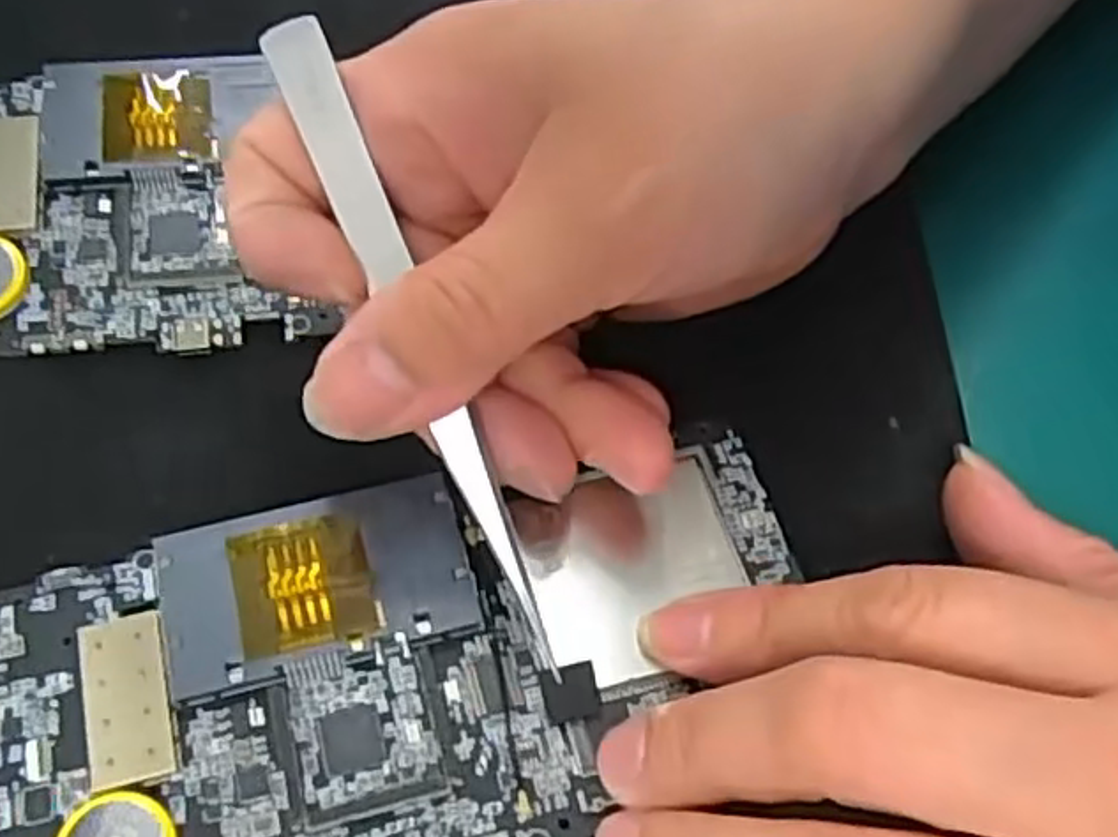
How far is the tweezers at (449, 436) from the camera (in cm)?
18.9
